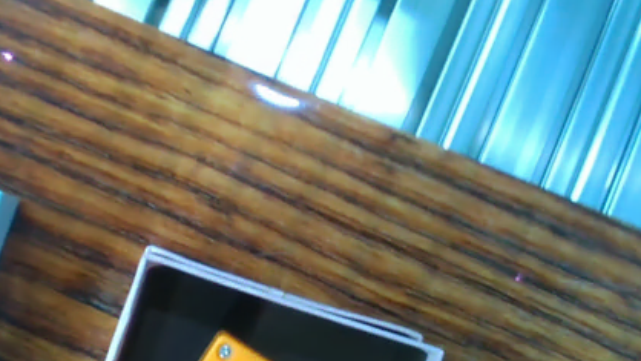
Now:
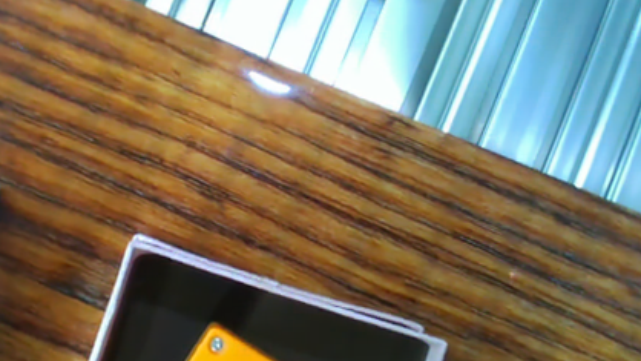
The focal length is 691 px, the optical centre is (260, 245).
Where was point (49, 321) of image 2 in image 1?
[66, 328]
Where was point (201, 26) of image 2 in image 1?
[212, 47]
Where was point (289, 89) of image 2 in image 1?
[295, 108]
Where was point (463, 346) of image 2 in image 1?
[462, 353]
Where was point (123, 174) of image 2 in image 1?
[137, 188]
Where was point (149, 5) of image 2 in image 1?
[162, 28]
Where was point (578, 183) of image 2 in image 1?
[576, 192]
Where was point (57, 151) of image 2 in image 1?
[74, 166]
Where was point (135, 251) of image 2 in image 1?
[148, 263]
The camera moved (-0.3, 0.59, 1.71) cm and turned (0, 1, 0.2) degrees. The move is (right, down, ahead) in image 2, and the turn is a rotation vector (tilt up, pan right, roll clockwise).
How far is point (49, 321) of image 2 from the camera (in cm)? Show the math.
Match in image 1: (66, 328)
Lens distortion: small
With the camera's turn undone = (66, 328) rotated by (0, -1, -0.2) degrees = (53, 329)
Disparity in y = 329 - 321 = 8 px, too small to triangulate
Estimated depth ~ 37.0 cm
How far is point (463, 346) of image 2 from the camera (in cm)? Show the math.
Match in image 1: (462, 353)
Lens distortion: small
With the camera's turn undone = (462, 353) rotated by (0, -1, -0.2) degrees = (449, 352)
Disparity in x = 449 - 463 = -14 px
Pixels from centre = 449 - 260 = 189 px
Depth = (focal length * move right - pixels from centre * move ahead) / disparity = (691 * (-0.3) - 189 * 1.71) / (-14) = (-207.3 - 323.19) / (-14) = -530.49 / (-14) = 37.9 cm
